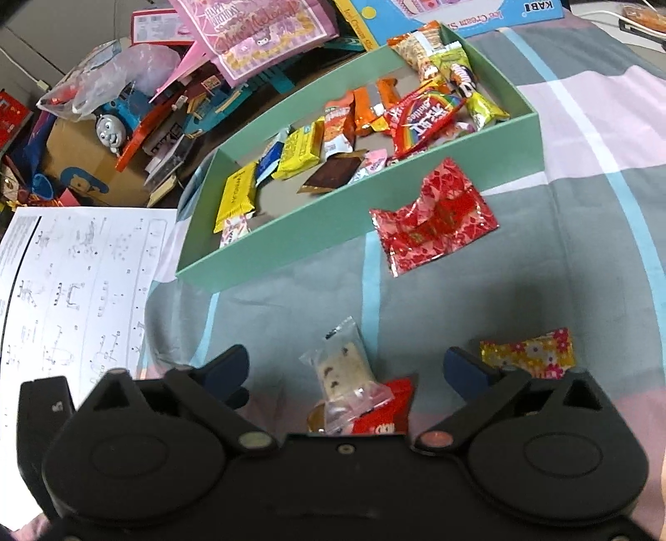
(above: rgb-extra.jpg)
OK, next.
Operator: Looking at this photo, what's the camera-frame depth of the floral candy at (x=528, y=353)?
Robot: 14.9 centimetres
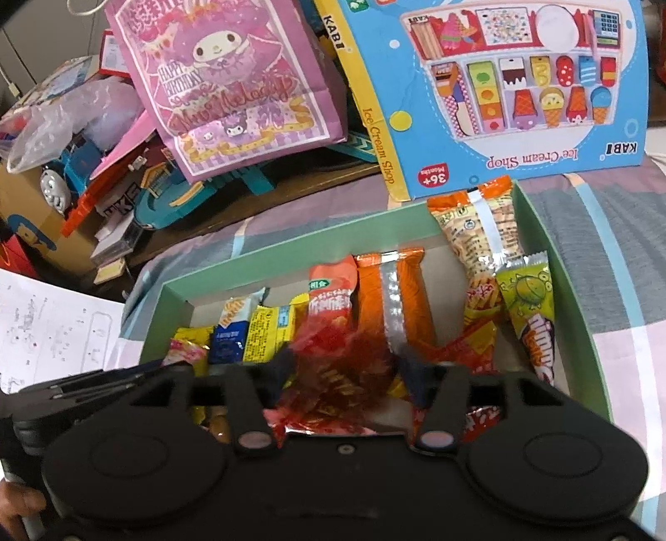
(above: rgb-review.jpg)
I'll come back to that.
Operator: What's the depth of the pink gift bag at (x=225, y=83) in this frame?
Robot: 23.1 centimetres
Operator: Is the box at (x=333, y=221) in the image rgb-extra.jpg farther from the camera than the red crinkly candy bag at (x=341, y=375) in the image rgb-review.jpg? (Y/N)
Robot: Y
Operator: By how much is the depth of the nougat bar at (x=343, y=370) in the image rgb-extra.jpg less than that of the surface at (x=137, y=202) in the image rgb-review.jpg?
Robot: 26.7 centimetres
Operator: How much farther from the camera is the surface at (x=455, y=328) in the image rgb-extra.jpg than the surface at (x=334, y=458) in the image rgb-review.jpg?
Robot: 13.6 centimetres
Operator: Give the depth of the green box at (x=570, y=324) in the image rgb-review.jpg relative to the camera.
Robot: 15.2 centimetres
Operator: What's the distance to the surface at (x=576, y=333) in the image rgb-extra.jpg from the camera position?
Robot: 14.2 centimetres
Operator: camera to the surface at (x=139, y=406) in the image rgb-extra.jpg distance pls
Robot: 5.9 centimetres
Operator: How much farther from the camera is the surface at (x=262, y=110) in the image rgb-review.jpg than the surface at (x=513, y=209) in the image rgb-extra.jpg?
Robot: 7.2 centimetres
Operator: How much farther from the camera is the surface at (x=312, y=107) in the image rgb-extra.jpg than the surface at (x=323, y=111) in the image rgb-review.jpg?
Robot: 11.0 centimetres
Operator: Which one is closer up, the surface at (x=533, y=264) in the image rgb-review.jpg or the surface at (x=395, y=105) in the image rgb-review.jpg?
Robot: The surface at (x=533, y=264) in the image rgb-review.jpg
